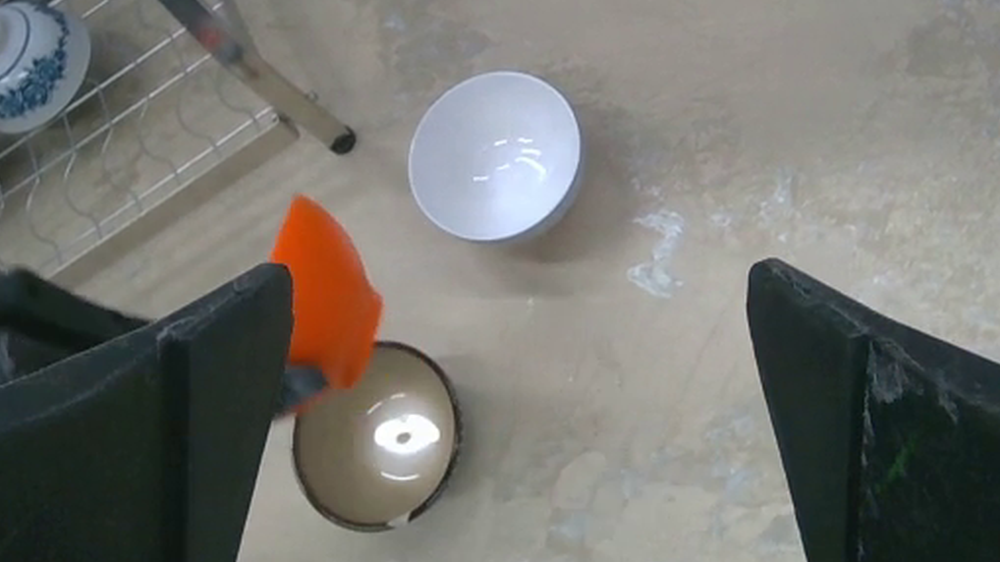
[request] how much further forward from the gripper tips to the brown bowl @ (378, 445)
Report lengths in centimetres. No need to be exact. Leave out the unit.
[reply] 11
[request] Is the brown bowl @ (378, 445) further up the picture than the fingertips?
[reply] No.
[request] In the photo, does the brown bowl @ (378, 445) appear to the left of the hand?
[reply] Yes.
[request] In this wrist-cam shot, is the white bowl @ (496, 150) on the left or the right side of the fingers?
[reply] left
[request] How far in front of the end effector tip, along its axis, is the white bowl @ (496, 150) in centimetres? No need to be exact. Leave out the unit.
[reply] 28
